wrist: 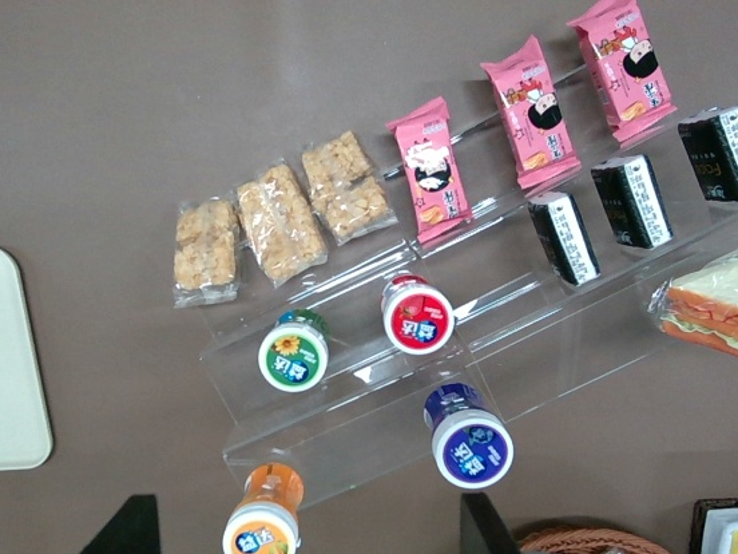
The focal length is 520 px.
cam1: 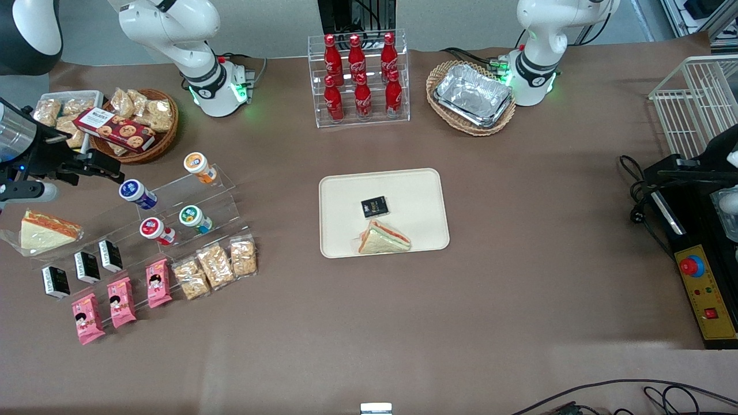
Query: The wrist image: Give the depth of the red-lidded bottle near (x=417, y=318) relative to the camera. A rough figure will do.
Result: 41 cm
